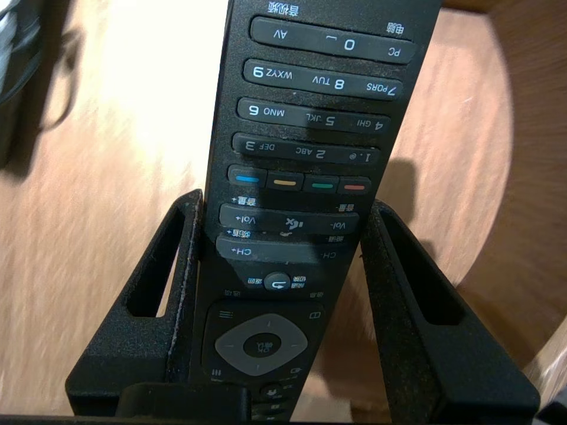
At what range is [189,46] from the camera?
0.22m

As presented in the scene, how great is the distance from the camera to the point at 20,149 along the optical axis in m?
0.24

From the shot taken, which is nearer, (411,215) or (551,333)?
(551,333)

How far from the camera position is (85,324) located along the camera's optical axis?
0.25 m

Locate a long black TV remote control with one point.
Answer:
[309,117]

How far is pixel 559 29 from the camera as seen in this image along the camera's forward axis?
0.747 feet

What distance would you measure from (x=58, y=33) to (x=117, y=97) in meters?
0.05

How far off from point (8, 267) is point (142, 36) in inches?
7.10

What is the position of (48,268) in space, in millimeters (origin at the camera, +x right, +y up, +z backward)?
(-160, -39, -248)

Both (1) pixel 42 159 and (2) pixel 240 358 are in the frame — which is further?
(1) pixel 42 159

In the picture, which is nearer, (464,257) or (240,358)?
(240,358)

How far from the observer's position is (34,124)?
0.764 ft

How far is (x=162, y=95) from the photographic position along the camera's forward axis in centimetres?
22.2

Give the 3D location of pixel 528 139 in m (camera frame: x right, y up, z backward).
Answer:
(0.162, 0.048, -0.268)

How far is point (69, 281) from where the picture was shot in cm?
24.7

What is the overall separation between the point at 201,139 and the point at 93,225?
94 millimetres

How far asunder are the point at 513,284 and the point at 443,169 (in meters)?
0.09

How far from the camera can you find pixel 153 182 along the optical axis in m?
0.23
